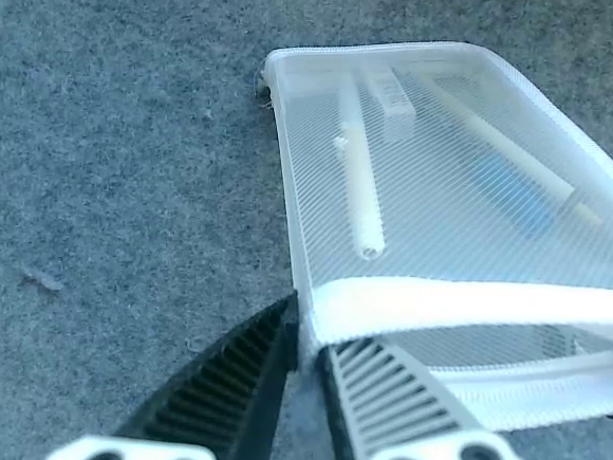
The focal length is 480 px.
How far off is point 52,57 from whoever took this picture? It's about 29.9 centimeters away.
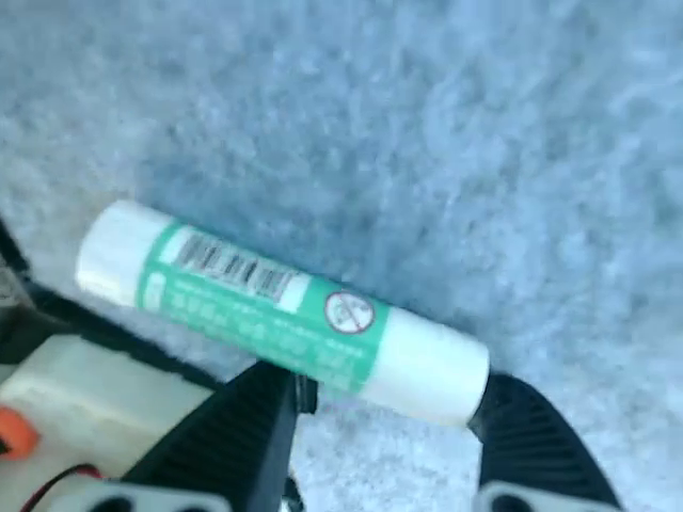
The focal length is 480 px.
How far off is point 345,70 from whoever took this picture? It's about 8.2 centimeters away.
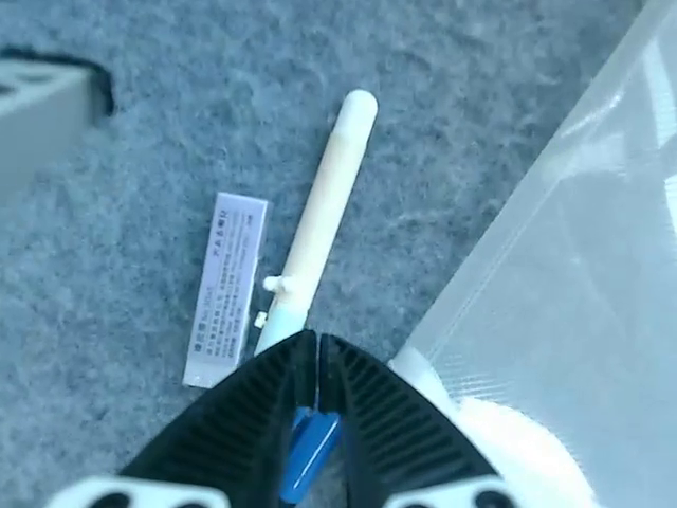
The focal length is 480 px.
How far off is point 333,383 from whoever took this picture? It's about 11.7 centimeters away.
